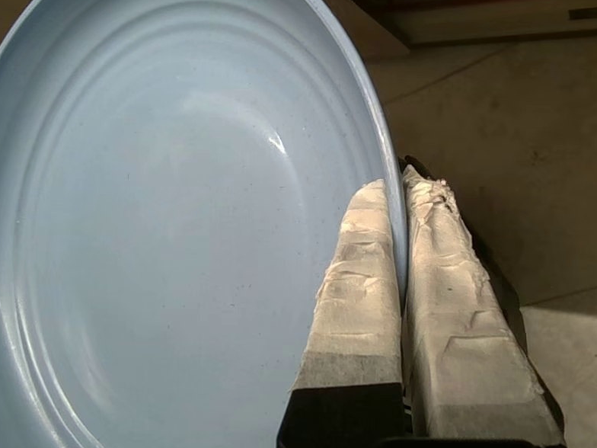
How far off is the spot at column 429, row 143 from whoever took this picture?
27 inches
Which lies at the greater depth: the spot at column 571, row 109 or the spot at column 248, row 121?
The spot at column 571, row 109
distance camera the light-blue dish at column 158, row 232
8 inches
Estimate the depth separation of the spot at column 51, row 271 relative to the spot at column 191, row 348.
1 inch
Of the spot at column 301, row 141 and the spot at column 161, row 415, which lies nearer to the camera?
The spot at column 301, row 141
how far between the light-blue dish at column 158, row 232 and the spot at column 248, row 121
2 inches
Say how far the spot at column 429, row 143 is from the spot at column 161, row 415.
23 inches
